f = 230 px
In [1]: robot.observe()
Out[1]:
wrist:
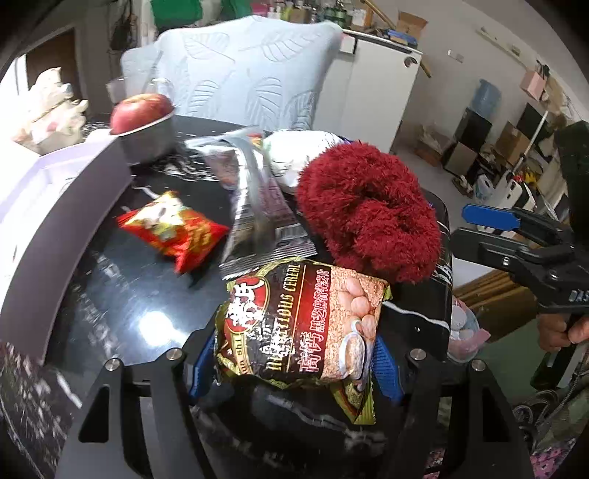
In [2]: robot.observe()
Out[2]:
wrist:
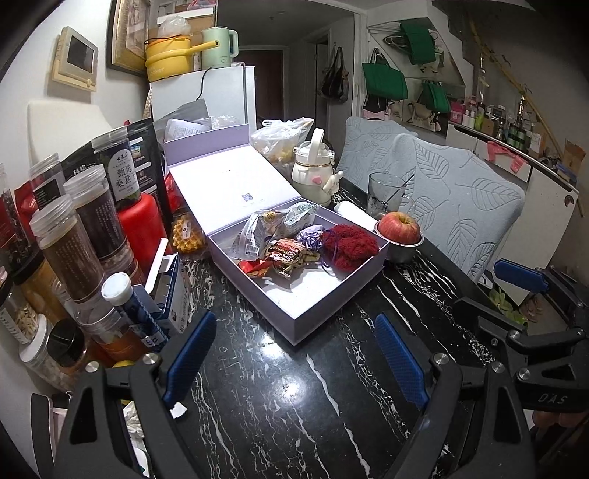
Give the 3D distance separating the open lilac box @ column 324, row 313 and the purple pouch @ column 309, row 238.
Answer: Approximately 14 centimetres
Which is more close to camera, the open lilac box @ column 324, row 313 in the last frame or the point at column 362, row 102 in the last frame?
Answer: The open lilac box @ column 324, row 313 in the last frame
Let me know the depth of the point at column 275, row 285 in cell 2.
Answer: Approximately 36 centimetres
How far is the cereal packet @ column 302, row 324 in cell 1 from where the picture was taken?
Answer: Approximately 8 centimetres
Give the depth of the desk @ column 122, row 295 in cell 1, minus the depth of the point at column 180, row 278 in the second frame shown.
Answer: -18 centimetres
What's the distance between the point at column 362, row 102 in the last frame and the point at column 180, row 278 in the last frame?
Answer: Approximately 212 centimetres
